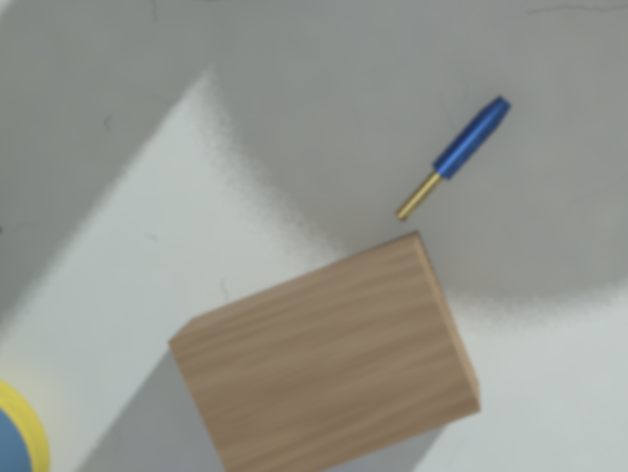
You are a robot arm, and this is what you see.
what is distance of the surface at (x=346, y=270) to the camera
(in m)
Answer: ~0.316 m.
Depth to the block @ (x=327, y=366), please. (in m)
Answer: ~0.318 m.
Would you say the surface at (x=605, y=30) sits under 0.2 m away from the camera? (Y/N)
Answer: N.
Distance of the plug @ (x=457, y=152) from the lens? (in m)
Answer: ~0.328 m.
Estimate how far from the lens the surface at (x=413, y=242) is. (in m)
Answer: ~0.316 m.
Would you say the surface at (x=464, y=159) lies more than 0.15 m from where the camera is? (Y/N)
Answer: Y.
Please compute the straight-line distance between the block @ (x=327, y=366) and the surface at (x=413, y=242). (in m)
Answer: ~0.042 m.
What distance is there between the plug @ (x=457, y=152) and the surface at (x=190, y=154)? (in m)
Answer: ~0.079 m.
